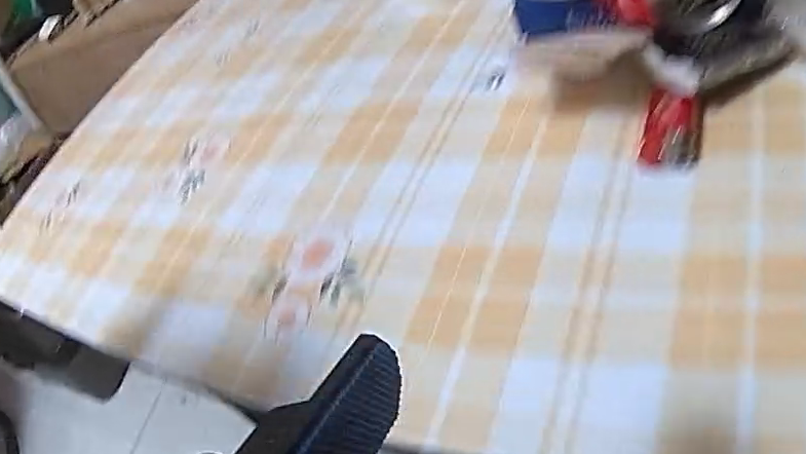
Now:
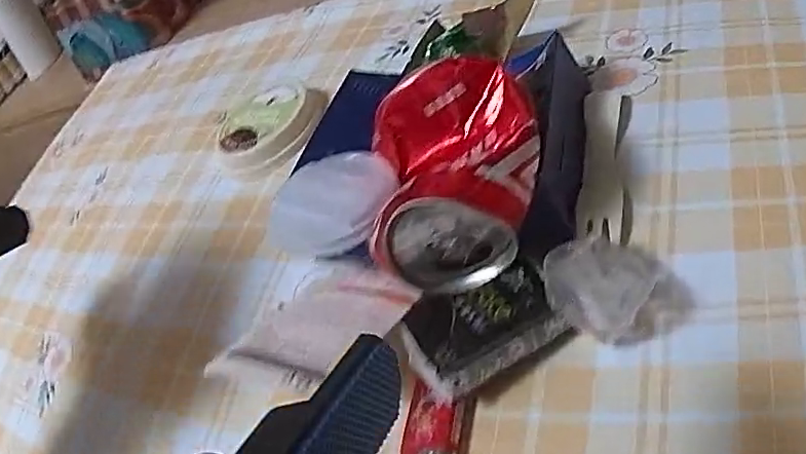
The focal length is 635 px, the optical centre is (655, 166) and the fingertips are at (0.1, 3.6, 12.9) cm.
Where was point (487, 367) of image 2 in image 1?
[728, 64]
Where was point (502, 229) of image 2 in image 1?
out of view
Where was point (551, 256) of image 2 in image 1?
out of view
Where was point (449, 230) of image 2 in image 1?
out of view
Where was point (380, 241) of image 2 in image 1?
out of view
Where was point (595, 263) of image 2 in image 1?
[804, 6]
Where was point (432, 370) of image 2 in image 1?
[685, 64]
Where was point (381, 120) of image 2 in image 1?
out of view
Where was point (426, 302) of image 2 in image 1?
[662, 38]
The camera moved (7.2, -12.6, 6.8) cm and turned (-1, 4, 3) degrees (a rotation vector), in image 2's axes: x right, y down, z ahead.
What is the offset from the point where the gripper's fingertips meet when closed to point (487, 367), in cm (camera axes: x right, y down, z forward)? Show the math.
In image 1: (728, 64)
Lens distortion: small
Without the rotation = (728, 64) rotated by (1, -4, -3) degrees = (678, 51)
Disparity in y = 51 - 367 = -316 px
Pixels from centre = 51 - 166 = -115 px
Depth = (focal length * move down - pixels from centre * move ahead) / disparity = (635 * (-12.6) - (-115) * 6.8) / (-316) = (-8001 - (-782)) / (-316) = -7219 / (-316) = 22.8 cm
Right of the camera: about -6.4 cm
Down from the camera: about 7.7 cm
From the fingertips = (right, down, depth) - fingertips = (-6.4, 7.7, 22.8) - (0.1, 3.6, 12.9) = (-6.5, 4.1, 9.9) cm
Is that point where the fingertips would close? no
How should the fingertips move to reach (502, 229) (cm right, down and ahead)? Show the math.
In image 1: out of view, so can't triangulate
Depth by eye: about 23.4 cm
Right of the camera: about -5.8 cm
Down from the camera: about 2.4 cm
From the fingertips = (right, down, depth) - fingertips = (-5.8, 2.4, 23.4) - (0.1, 3.6, 12.9) = (-5.9, -1.2, 10.5) cm
Is that point where the fingertips would close? no
